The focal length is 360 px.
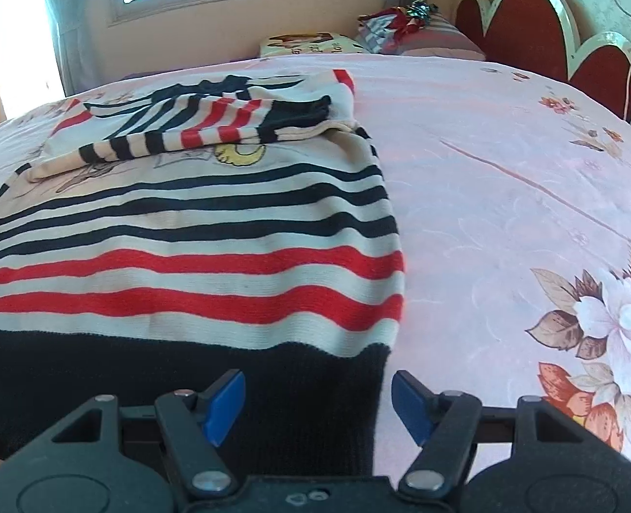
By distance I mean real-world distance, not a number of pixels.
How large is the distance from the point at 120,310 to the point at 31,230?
0.17 meters

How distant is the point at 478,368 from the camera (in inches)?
6.86

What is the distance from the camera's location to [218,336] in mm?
187

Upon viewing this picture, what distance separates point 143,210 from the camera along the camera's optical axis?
0.27 meters

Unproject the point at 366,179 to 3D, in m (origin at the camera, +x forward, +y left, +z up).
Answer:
(0.286, -0.041, 0.063)

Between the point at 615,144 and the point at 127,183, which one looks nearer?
the point at 127,183

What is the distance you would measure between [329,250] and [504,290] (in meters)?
0.12

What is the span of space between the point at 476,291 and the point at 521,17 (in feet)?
5.28

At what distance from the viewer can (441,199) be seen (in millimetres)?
284

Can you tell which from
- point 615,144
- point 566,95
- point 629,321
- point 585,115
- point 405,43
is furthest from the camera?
point 405,43

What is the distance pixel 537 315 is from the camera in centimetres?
19.9

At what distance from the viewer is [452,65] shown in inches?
24.01

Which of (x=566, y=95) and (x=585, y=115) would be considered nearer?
(x=585, y=115)

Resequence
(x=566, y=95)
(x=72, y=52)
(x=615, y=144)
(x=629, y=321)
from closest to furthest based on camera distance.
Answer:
(x=629, y=321), (x=615, y=144), (x=566, y=95), (x=72, y=52)

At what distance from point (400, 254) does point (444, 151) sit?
180 millimetres

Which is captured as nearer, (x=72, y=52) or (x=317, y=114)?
(x=317, y=114)

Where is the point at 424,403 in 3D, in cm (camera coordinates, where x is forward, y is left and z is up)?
(9.6, -3.2, -4.3)

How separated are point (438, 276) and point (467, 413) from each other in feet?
0.50

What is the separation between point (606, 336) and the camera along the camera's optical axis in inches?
7.16

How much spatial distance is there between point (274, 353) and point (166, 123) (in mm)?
314

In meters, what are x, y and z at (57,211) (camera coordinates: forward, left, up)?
(0.284, 0.249, 0.051)

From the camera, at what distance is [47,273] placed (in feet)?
0.74

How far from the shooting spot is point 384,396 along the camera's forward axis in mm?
164
